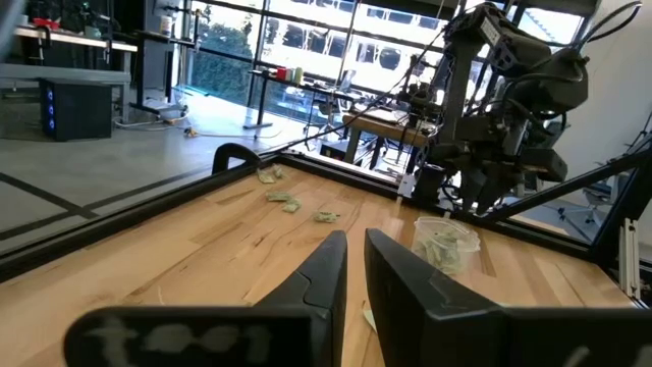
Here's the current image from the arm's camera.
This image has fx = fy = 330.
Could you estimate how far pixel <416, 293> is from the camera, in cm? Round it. 6 cm.
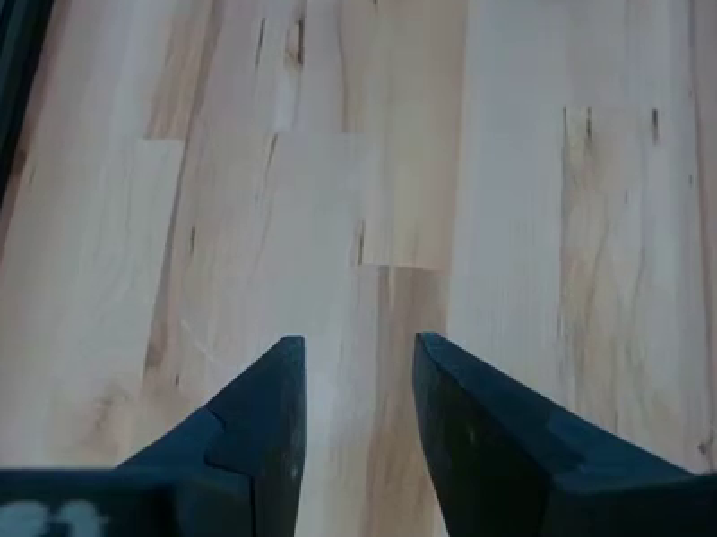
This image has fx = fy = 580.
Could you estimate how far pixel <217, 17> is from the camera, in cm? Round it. 30 cm.
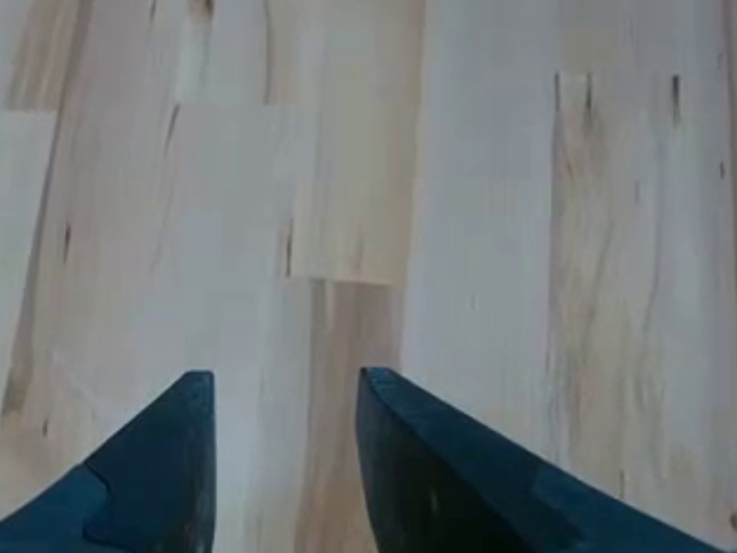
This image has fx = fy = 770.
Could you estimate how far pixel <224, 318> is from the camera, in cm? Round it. 25 cm.
